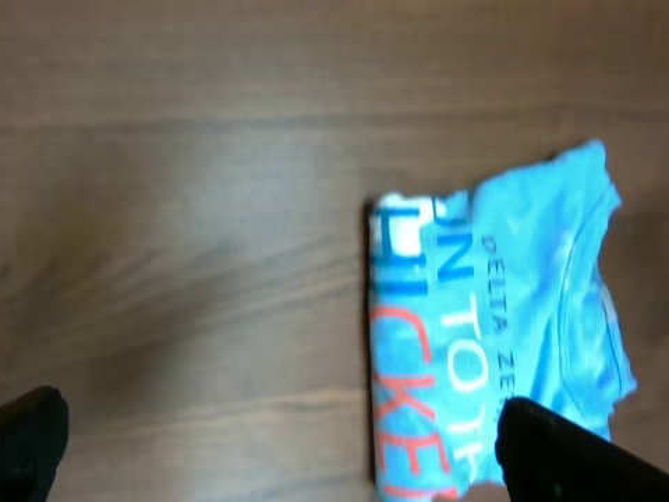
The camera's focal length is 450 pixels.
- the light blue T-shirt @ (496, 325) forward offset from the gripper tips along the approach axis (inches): 8.6
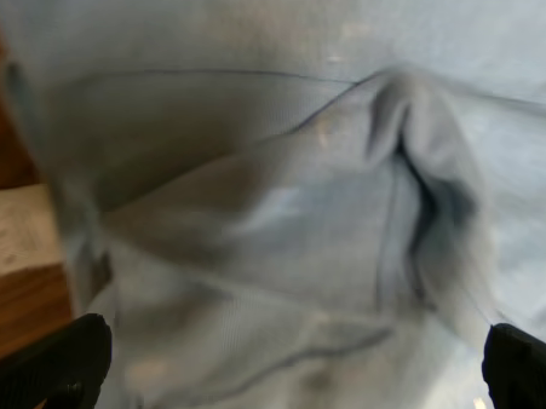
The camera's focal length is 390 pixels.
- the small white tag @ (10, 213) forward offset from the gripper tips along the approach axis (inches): 1.5
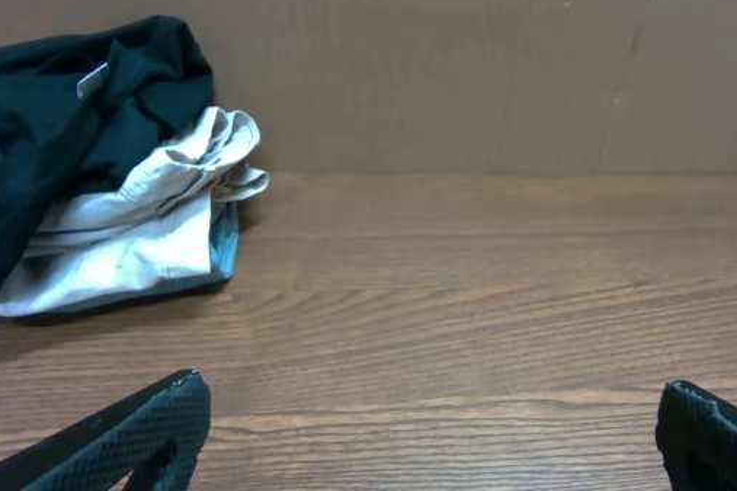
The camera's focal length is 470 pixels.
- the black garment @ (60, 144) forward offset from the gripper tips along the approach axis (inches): 8.2
